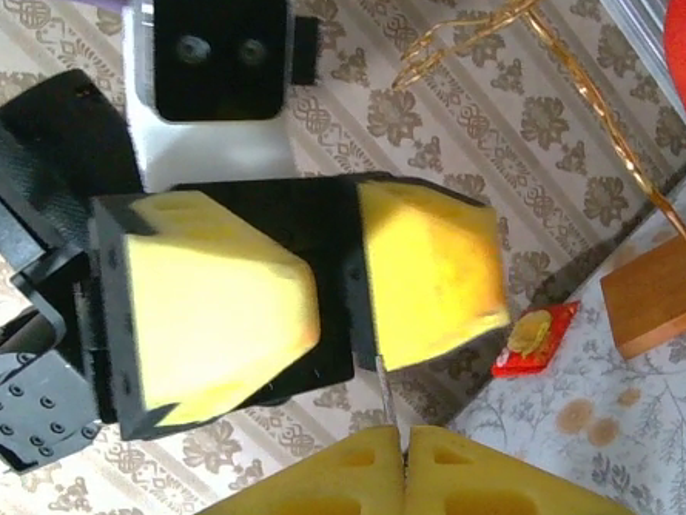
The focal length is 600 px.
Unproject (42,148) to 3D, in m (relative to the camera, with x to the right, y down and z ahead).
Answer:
(-0.110, -0.040, 0.229)

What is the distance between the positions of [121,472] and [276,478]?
2.362 feet

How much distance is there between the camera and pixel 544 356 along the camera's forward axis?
2.067ft

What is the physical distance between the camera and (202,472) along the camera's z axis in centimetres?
73.6

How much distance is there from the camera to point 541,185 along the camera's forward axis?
0.749 meters

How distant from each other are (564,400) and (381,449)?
1.789 ft

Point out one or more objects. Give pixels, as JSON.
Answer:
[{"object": "key", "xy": [389, 403]}]

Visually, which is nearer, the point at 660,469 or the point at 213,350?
the point at 213,350

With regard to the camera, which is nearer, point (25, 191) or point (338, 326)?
point (338, 326)

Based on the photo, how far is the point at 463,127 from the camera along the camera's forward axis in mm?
720

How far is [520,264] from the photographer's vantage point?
2.502ft

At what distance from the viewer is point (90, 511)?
721 millimetres

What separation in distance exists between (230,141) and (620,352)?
19.02 inches

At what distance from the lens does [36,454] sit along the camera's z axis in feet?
0.894

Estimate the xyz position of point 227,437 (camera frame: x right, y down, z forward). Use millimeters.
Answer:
(-135, 211, 733)

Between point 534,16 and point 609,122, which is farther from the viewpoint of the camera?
point 609,122

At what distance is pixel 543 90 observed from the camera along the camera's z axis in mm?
728

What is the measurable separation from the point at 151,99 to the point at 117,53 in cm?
52.8
